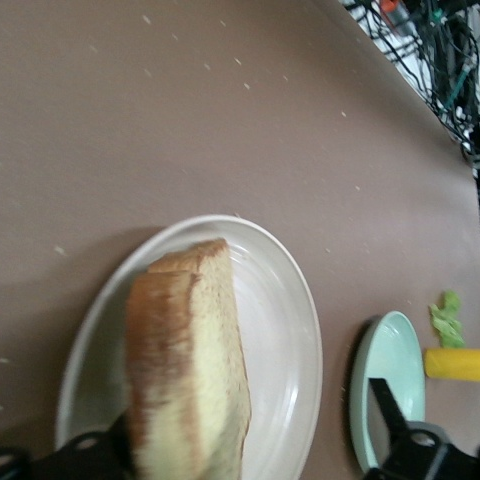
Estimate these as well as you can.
| the bread side relative to gripper (left/right) | Left. |
